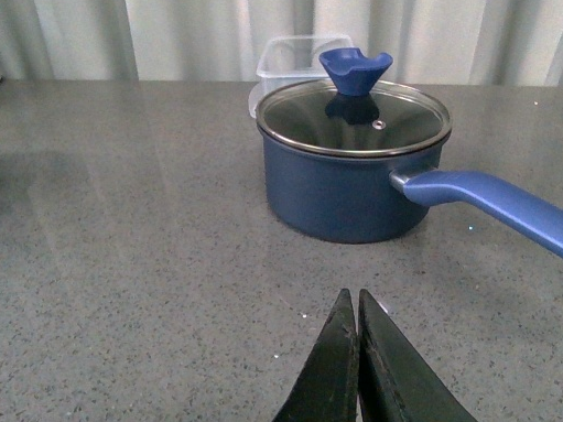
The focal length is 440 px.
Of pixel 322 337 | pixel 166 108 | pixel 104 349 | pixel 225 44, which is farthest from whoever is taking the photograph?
pixel 225 44

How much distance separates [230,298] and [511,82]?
67.1 centimetres

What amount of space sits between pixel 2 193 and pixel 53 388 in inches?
10.97

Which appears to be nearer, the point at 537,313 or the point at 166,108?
the point at 537,313

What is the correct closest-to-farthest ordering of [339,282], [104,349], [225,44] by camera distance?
[104,349] → [339,282] → [225,44]

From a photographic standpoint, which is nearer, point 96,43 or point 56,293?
point 56,293

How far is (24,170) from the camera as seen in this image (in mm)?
511

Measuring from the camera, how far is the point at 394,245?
0.37 m

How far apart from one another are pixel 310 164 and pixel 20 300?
239 mm

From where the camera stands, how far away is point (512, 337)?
0.28 meters

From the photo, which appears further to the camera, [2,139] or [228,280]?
[2,139]

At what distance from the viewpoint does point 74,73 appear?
78.6 cm

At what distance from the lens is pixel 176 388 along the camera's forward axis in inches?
10.50

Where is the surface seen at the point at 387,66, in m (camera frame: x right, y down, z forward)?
(0.086, -0.118, 0.350)

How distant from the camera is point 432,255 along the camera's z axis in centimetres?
35.9

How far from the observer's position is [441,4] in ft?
2.19

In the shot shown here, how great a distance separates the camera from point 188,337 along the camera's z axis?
0.980ft

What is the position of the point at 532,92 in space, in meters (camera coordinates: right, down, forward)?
(0.413, -0.196, 0.691)

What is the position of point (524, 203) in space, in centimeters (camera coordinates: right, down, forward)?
(14.1, -0.4, 24.5)

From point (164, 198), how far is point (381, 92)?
24.1cm

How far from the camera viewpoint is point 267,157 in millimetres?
385

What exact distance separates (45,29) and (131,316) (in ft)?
2.10

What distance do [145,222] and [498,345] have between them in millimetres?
310
